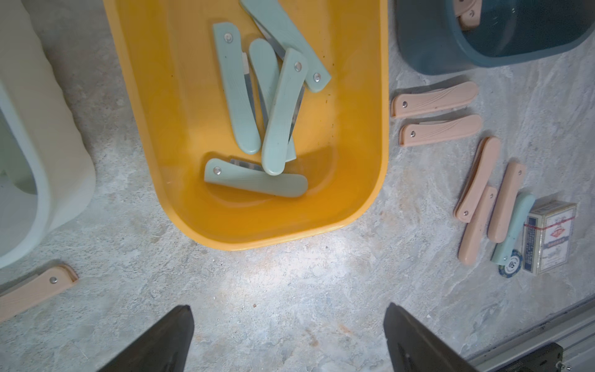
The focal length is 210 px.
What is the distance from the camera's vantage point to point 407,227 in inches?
10.05

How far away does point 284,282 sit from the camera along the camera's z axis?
236mm

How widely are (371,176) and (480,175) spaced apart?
0.191 metres

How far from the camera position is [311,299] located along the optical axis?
9.77 inches

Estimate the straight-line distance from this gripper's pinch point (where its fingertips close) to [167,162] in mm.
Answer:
117

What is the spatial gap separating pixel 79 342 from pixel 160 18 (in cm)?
28.3

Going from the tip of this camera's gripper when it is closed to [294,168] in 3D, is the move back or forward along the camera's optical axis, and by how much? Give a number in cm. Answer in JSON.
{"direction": "forward", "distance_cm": 11.4}

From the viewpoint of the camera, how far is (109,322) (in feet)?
0.666

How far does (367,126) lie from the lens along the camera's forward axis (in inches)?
6.70

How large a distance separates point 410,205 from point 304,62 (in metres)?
0.192

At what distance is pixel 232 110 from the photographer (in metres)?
0.181

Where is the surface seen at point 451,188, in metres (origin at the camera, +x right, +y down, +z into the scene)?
(0.199, -0.007, 0.257)

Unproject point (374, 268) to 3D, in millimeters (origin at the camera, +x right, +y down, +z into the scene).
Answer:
(105, 86, 258)

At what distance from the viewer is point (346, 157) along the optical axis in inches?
7.86

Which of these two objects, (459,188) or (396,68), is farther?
(459,188)

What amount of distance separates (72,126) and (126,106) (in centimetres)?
3.8

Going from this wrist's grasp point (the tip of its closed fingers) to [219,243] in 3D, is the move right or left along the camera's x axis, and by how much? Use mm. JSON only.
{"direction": "left", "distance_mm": 49}

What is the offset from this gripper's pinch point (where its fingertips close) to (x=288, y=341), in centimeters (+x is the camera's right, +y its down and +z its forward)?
(-0.3, 11.6, 15.7)

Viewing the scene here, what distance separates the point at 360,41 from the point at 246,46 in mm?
92

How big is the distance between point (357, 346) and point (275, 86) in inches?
12.23

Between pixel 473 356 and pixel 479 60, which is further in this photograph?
pixel 473 356

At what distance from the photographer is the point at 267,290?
0.233 metres

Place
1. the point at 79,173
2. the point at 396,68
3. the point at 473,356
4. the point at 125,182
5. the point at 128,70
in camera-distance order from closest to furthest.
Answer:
the point at 128,70
the point at 79,173
the point at 125,182
the point at 396,68
the point at 473,356

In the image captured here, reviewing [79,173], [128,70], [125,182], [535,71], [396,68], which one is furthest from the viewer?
[535,71]

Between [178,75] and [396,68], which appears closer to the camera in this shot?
[178,75]

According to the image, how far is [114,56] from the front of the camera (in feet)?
0.532

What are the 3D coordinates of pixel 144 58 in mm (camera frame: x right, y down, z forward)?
(-90, -79, 129)
